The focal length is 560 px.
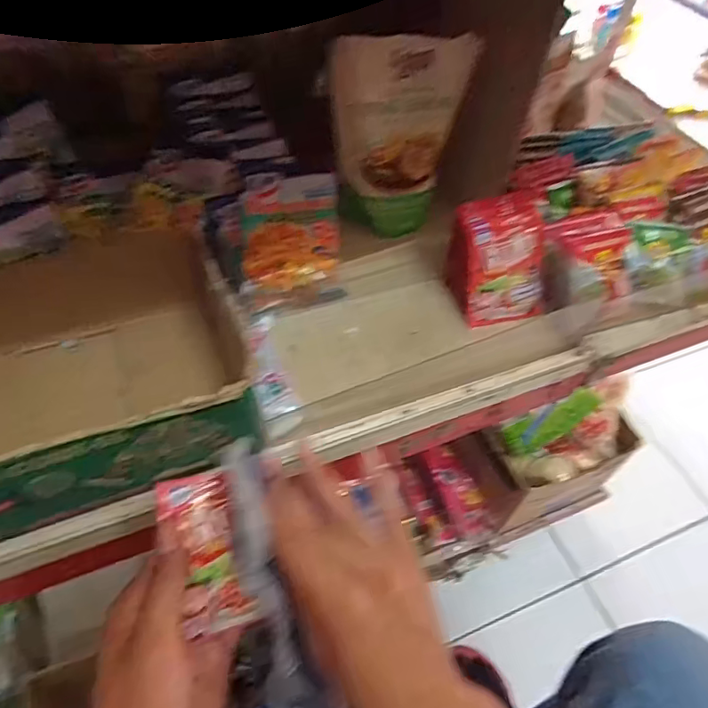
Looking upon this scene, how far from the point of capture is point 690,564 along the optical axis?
96.6 cm

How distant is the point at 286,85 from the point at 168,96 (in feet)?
0.447

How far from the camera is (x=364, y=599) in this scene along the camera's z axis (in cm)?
29.5

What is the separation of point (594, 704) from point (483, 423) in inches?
8.79

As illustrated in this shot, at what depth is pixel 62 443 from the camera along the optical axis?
0.328 meters

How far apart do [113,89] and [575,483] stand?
793 mm

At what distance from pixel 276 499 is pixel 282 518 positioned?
0.012 m

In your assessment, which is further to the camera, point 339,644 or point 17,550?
point 17,550

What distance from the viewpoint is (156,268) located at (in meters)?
0.544

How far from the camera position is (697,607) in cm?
96.8

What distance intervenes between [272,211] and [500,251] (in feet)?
0.716

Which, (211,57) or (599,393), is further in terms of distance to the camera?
(599,393)

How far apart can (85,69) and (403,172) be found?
13.12 inches

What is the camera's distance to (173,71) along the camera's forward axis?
1.939 feet

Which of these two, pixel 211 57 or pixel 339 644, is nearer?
pixel 339 644

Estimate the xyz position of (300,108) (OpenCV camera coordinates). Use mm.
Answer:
(-64, -293, 662)

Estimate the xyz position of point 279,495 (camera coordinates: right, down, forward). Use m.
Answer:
(-0.043, 0.081, 0.319)

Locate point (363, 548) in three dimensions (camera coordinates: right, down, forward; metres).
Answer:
(0.005, 0.111, 0.317)

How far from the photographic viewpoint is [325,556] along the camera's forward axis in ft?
1.006

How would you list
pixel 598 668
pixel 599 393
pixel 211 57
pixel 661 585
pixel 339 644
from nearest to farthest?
pixel 339 644 < pixel 598 668 < pixel 211 57 < pixel 599 393 < pixel 661 585

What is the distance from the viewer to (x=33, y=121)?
53.6 centimetres

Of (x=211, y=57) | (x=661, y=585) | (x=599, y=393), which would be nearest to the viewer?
(x=211, y=57)

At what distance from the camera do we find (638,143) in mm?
607
